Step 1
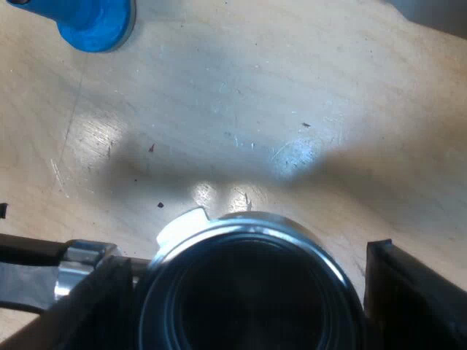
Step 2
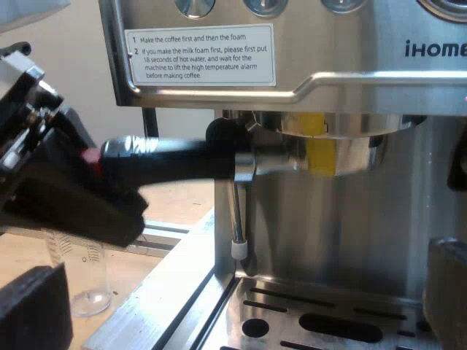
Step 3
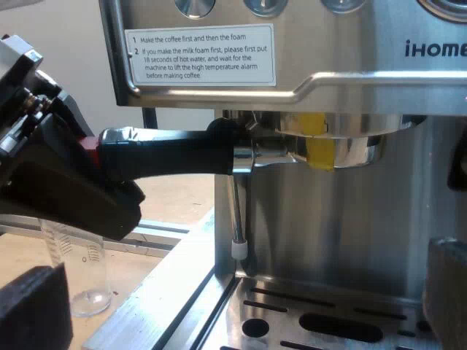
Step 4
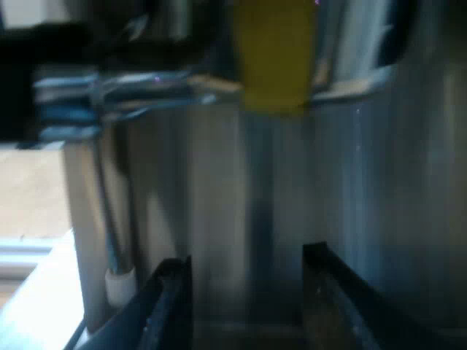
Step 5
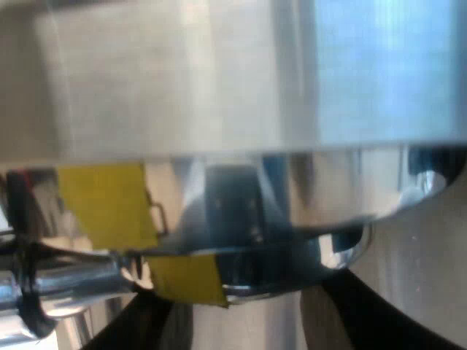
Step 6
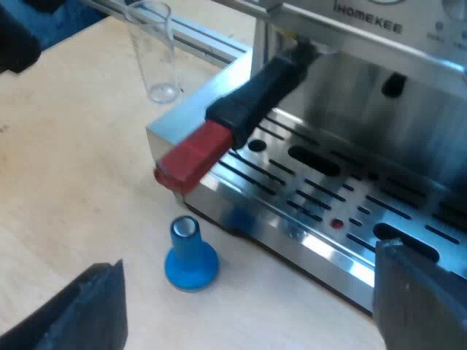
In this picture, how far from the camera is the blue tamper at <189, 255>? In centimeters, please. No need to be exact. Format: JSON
{"answer_cm": 38}

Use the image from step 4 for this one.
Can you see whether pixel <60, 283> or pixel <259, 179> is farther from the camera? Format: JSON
{"answer": "pixel <60, 283>"}

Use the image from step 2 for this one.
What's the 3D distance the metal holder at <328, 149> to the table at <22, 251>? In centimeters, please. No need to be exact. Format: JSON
{"answer_cm": 46}

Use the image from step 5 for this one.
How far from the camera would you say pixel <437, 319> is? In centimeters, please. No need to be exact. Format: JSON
{"answer_cm": 17}

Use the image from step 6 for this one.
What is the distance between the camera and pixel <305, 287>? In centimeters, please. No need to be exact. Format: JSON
{"answer_cm": 41}

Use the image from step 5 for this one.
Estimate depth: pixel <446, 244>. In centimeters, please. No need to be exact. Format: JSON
{"answer_cm": 16}

